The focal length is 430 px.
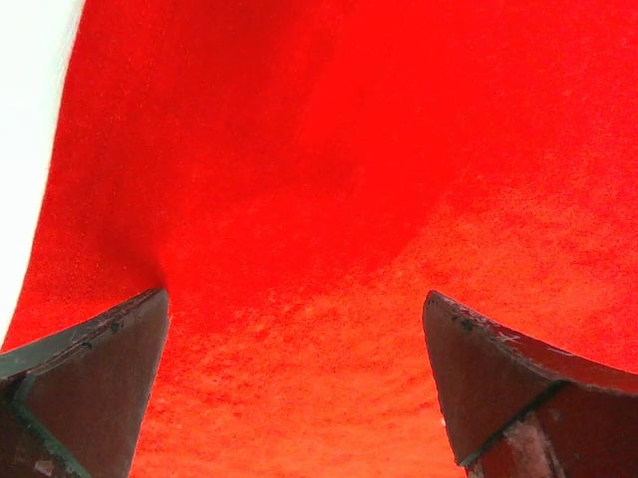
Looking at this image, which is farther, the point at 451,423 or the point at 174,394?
the point at 174,394

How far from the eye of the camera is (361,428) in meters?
0.229

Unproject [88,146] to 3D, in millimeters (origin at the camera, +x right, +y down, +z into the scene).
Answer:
(-67, -27, 120)

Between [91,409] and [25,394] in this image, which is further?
[91,409]

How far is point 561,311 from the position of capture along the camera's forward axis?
0.224 meters

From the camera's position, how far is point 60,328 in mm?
147

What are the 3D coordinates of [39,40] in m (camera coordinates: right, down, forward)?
(-0.071, -0.050, 0.104)

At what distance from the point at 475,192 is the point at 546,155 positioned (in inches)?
1.24

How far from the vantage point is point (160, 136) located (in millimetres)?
125

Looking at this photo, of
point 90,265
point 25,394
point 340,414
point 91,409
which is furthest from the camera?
point 340,414

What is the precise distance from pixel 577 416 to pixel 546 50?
0.414 ft

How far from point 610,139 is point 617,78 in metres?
0.025

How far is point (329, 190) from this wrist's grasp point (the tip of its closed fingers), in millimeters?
40

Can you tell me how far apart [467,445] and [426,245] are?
0.271 ft

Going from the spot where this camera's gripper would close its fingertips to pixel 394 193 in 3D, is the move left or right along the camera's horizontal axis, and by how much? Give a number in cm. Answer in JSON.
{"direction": "right", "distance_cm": 3.7}

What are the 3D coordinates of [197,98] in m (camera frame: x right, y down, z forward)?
(-0.035, -0.041, 0.123)

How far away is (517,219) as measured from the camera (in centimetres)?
18.3

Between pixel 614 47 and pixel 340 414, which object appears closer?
pixel 614 47

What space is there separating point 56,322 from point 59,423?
0.079 m

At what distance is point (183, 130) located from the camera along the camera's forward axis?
12.6 centimetres

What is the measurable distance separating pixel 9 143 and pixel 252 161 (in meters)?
0.069

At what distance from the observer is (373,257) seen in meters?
0.171

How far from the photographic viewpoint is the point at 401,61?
0.134m

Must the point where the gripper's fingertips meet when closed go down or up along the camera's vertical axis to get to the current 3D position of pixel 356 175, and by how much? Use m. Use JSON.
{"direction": "up", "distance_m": 0.042}

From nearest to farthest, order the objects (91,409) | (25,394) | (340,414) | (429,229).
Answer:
(25,394) → (91,409) → (429,229) → (340,414)

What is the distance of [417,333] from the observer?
7.94 inches

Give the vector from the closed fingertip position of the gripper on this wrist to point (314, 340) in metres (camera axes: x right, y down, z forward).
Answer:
(0.008, 0.023, 0.037)
